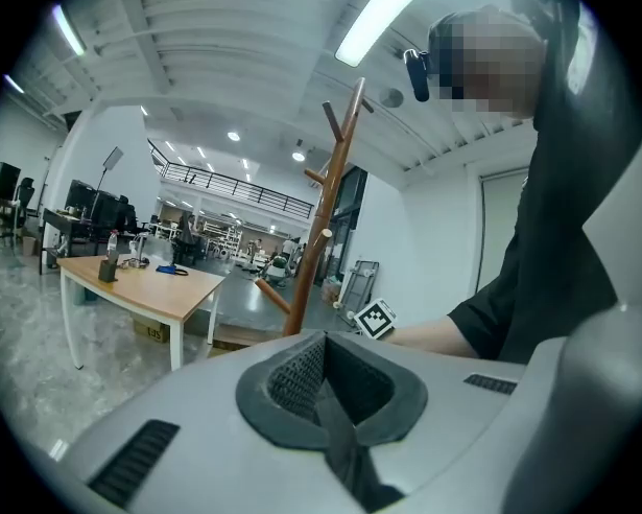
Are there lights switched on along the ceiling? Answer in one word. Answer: Yes
How far apart, point to point, are the point at (199,155) and the rack at (321,215)? Answer: 6.48 m
please estimate depth for the point at (221,254) Answer: 4.73 m
I'm trying to tell which is farther from the camera, the point at (391,249) or the rack at (321,215). Answer: the point at (391,249)
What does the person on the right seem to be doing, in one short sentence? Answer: They seem to be working with a hand-held gripper near a wooden stand with pegs.
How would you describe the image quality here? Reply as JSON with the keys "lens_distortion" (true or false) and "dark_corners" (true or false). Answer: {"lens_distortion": true, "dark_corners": true}
